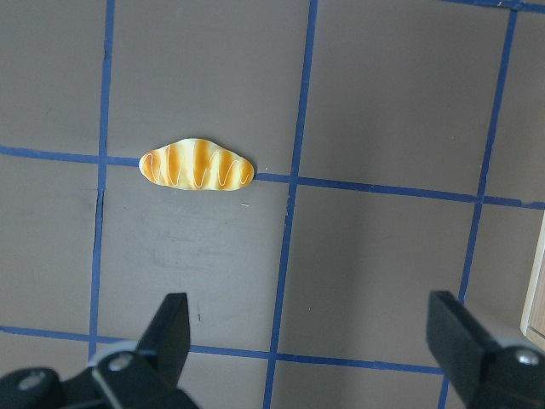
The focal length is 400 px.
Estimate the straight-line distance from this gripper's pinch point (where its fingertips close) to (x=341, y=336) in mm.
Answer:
403

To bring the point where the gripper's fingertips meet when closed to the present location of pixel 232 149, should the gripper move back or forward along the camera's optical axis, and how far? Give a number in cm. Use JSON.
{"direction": "forward", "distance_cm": 33.4}

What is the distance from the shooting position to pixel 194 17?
471 mm

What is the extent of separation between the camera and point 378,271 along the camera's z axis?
0.519m

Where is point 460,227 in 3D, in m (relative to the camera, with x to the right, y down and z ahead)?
(0.233, 0.031, 0.512)

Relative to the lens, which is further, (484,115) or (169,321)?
(484,115)

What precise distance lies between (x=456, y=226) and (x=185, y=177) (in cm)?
34.5

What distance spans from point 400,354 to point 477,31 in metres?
0.421

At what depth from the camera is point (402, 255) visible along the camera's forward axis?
516 mm

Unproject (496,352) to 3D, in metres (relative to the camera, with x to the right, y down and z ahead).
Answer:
(0.058, 0.040, 0.107)

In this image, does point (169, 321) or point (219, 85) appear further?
point (219, 85)

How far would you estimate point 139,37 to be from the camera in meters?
0.473

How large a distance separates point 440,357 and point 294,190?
1.238 feet

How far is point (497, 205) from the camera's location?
1.671 ft

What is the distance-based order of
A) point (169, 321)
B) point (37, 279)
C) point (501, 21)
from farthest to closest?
point (37, 279) → point (501, 21) → point (169, 321)

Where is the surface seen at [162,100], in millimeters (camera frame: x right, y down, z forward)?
(-142, -125, 484)

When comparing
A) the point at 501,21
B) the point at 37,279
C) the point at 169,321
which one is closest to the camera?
the point at 169,321

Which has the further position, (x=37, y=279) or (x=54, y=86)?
(x=37, y=279)

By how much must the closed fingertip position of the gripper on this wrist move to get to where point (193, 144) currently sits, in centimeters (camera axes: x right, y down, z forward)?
(-11.2, -10.7, 30.8)

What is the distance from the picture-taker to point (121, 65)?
477 mm

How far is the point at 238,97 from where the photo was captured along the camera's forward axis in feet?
1.591

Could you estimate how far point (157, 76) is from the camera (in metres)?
0.480

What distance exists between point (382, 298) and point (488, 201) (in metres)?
0.184

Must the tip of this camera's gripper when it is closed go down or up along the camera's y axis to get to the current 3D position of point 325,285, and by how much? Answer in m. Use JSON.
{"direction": "down", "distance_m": 0.069}

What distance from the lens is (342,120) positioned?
49.1cm

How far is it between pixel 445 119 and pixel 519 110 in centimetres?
9.3

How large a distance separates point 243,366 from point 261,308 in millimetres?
86
